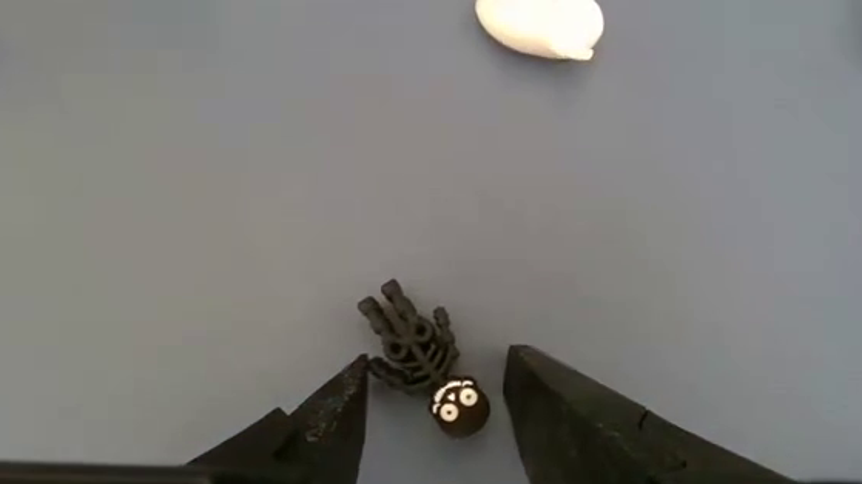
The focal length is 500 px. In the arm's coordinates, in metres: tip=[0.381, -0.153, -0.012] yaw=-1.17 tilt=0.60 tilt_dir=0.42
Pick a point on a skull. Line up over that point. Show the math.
Skull: at (460, 404)
Where the gripper would land: (429, 369)
Error right in the image ~ 0.004 m
Error up in the image ~ -0.007 m
Image right, in the arm's axes = (cos(yaw), sin(yaw)) = (cos(-1.17), sin(-1.17)) = (0.390, -0.921)
Image up, in the arm's axes = (-sin(yaw), cos(yaw)) = (0.921, 0.390)
Move = error right * image right + error up * image up = 0.004 * (0.390, -0.921) + (-0.007) * (0.921, 0.390) = (-0.005, -0.006) m
Goal = tip + move = (0.381, -0.153) + (-0.005, -0.006) = (0.376, -0.159) m
Distance to move = sqrt((-0.005)**2 + (-0.006)**2) = 0.008 m
Already lined up (within 0.02 m)? 0.008 < 0.02, so yes
